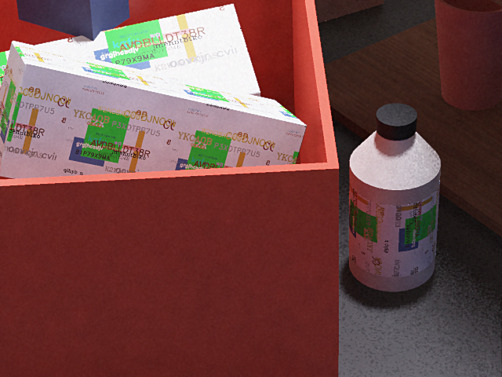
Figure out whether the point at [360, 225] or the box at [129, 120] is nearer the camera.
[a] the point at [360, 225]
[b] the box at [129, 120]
[b]
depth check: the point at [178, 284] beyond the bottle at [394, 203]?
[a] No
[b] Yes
[a]
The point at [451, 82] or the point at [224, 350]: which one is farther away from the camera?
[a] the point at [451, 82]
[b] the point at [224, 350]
[a]
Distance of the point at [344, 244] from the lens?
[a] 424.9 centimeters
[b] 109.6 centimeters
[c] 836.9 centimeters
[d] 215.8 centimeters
[b]
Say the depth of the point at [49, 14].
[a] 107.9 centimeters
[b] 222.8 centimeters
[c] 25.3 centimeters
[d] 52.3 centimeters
[a]
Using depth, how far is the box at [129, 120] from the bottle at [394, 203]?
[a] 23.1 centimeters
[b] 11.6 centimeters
[a]
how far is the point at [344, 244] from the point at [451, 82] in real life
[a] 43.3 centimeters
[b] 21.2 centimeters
[b]
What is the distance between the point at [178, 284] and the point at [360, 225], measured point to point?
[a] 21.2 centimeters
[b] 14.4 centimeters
[a]
